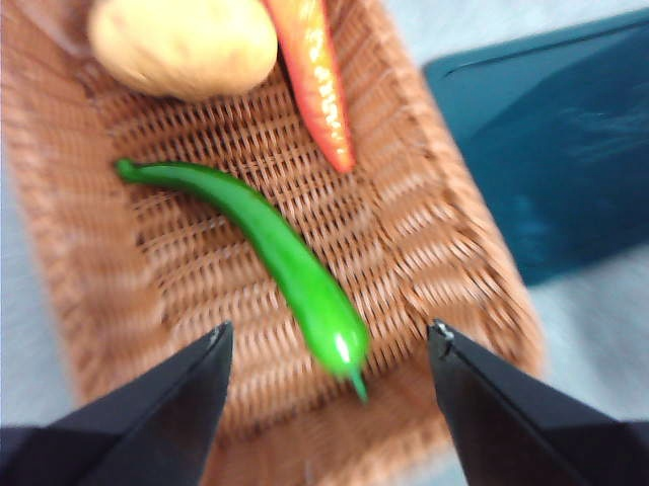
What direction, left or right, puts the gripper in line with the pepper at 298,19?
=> Left
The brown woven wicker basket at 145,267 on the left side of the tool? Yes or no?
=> Yes
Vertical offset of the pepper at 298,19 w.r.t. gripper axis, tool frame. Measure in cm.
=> 9.7 centimetres up
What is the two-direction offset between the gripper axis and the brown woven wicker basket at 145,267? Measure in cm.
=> 9.7 centimetres left / 2.4 centimetres down
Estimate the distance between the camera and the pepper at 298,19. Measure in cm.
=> 24.5 centimetres
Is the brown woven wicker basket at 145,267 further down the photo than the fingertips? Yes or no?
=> No
